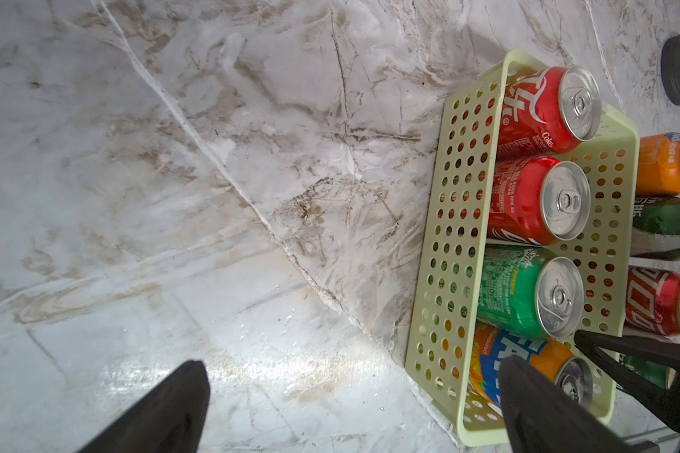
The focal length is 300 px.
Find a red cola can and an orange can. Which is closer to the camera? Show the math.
Red cola can: at (553, 103), depth ≈ 22.4 cm
Orange can: at (672, 155), depth ≈ 30.8 cm
Depths: 22.4 < 30.8
Closer: red cola can
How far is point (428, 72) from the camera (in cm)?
31.5
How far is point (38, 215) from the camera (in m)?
0.19
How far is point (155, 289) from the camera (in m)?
0.21
